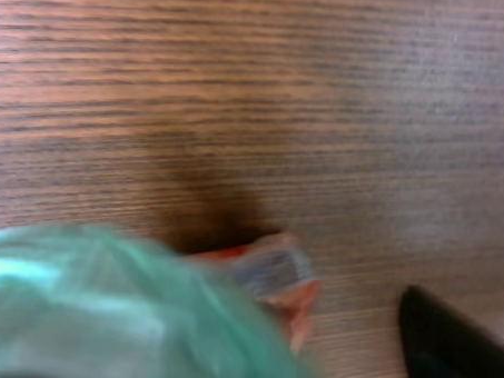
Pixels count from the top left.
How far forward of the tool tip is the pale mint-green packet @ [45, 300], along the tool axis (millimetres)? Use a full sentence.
Along the gripper's pointing direction, the pale mint-green packet @ [45, 300] lies ahead of the fingertips by 15 mm.
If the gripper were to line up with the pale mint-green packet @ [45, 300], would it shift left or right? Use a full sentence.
In this image, the pale mint-green packet @ [45, 300] sits on the gripper's left.
